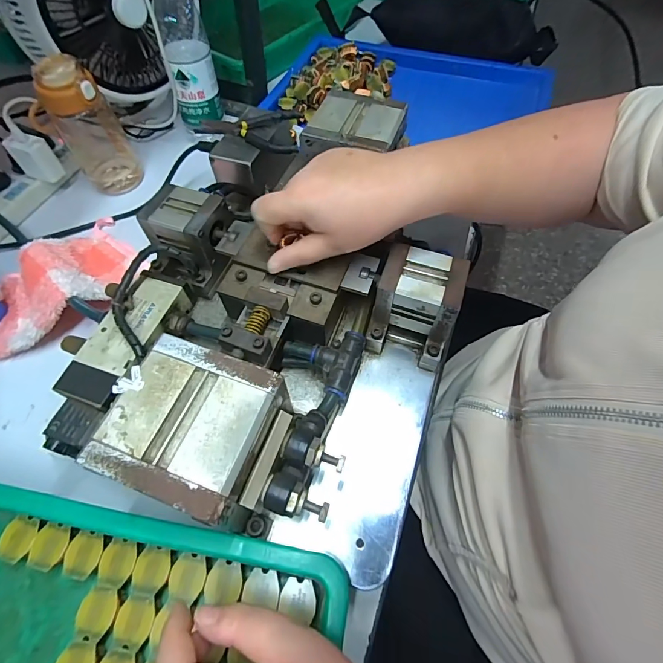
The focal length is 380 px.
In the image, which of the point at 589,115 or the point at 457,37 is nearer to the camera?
the point at 589,115

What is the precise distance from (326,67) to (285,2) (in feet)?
1.142

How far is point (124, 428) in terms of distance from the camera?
0.782ft

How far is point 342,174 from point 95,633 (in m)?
0.369

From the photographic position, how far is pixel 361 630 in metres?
0.304

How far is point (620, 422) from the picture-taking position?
188mm

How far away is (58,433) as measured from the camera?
30.4cm

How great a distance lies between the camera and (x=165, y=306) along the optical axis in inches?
13.72

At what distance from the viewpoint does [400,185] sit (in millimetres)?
270

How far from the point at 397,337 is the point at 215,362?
6.81 inches

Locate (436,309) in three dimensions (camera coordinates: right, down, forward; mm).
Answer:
(82, -19, 302)

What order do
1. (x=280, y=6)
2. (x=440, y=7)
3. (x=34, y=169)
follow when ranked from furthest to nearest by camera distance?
1. (x=280, y=6)
2. (x=440, y=7)
3. (x=34, y=169)

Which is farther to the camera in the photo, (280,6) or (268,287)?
(280,6)

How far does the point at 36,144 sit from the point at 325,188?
1.416 feet

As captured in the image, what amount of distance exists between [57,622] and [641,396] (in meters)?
0.410

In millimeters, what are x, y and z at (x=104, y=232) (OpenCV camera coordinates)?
(-291, -129, 478)

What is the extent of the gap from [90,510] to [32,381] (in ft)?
0.688

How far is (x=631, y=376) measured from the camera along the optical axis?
19.0cm

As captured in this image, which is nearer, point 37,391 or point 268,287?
point 268,287

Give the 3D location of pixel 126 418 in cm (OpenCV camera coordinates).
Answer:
(-12.6, 5.2, 24.1)

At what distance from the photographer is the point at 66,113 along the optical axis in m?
0.423

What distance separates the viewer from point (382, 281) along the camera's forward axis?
1.002 ft

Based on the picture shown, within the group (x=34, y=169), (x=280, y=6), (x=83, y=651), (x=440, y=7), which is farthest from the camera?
(x=280, y=6)
